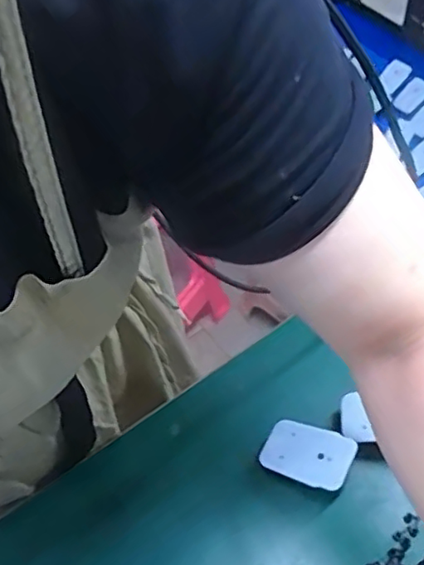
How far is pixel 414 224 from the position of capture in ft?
0.868

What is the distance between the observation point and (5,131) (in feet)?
0.615

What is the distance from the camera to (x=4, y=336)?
0.799 feet

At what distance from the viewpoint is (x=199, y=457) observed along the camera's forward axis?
0.501 meters

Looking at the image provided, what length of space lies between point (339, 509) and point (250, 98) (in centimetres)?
36.1

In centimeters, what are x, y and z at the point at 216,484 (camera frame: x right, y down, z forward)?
(0.5, 16.6, 48.5)

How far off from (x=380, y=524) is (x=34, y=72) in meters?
0.403

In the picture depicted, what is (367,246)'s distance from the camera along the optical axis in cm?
25.0

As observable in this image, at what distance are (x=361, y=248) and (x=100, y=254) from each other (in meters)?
0.105

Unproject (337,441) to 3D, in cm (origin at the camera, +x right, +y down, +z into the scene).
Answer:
(9.6, 12.2, 44.6)

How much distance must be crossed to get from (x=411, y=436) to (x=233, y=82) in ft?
0.629

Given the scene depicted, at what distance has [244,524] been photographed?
461 millimetres

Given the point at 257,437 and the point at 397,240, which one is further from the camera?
the point at 257,437

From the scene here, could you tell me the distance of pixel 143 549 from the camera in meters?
0.469

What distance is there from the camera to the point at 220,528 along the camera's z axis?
18.31 inches

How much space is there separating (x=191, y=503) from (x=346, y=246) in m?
0.314

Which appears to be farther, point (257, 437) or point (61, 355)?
point (257, 437)

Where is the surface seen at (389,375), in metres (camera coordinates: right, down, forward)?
(0.088, 0.046, 0.287)

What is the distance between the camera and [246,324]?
4.453 ft

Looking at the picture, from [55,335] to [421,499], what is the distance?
20.1cm
